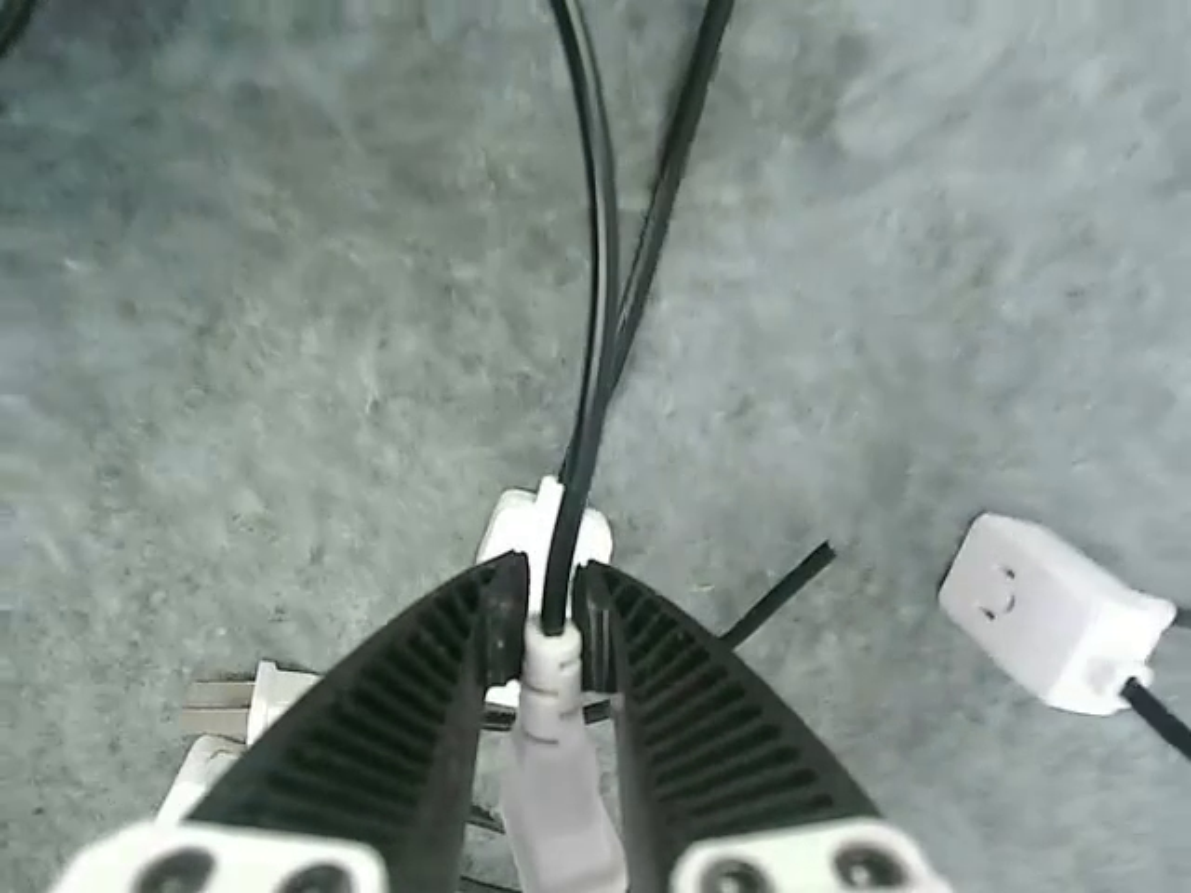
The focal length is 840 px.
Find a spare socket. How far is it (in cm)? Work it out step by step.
Position in the image: (1043, 611)
Edges: (1016, 678), (1088, 558)
Span in the image = √((1088 − 1016)² + (678 − 558)²) = 140 px
Actual span ≈ 3.4 cm
Depth = focal length × actual span / span in the image = 840 × 3.4 / 140 = 20.4 cm
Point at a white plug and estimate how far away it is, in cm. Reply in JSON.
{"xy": [549, 746], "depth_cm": 12.8}
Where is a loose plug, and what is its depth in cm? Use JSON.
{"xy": [239, 704], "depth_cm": 20.9}
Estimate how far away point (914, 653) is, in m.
0.24
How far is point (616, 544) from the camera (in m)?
0.21
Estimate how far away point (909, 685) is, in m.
0.24
